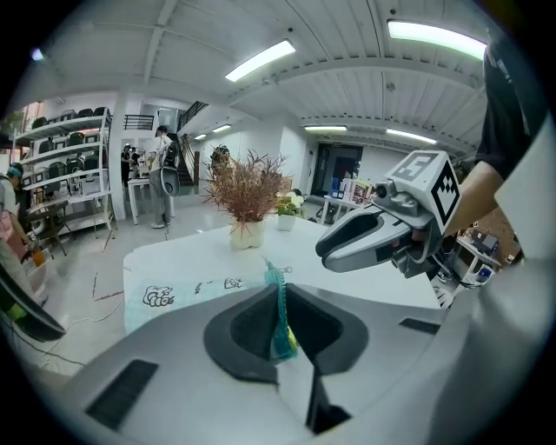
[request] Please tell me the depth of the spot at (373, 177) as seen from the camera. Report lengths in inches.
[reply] 160.9 inches
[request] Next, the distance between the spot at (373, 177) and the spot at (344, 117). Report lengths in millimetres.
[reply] 2453 millimetres
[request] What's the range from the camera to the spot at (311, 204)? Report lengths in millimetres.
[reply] 4969 millimetres
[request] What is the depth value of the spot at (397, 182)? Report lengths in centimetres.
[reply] 13.0 centimetres
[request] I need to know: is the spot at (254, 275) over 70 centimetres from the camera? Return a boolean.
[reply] false
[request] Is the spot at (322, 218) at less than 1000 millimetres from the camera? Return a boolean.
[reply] false
